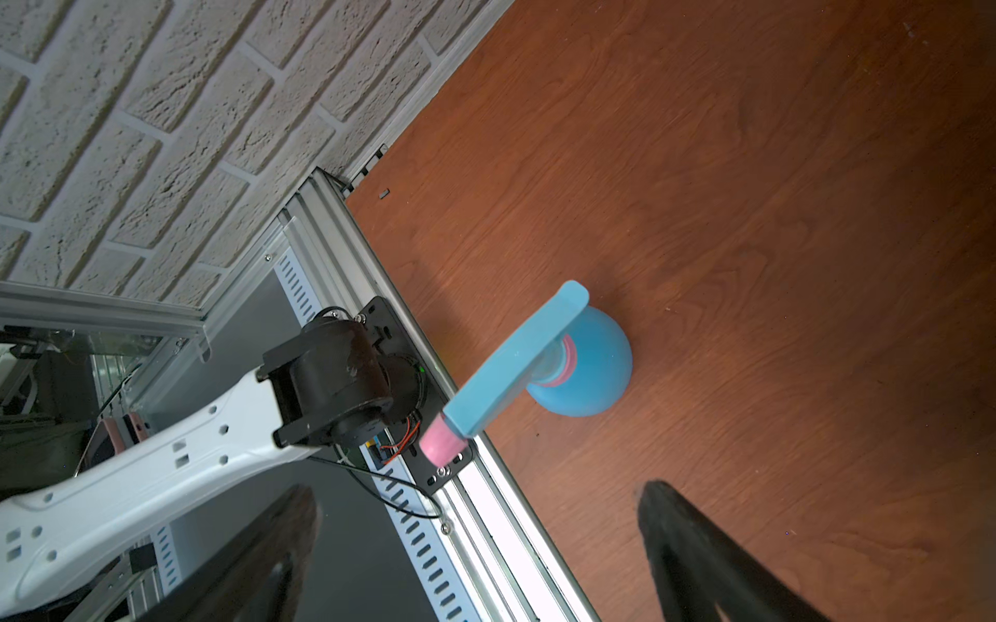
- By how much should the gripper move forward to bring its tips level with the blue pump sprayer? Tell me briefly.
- Estimated 78 mm.
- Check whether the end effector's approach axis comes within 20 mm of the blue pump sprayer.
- no
